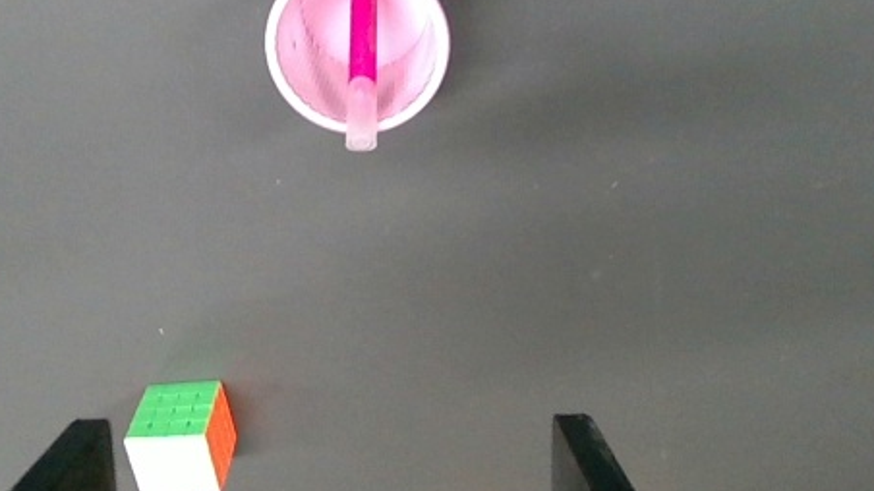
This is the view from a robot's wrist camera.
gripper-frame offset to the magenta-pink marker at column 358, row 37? 0.3 cm to the left, 11.8 cm up, 24.1 cm forward
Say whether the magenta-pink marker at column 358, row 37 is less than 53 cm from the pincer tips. yes
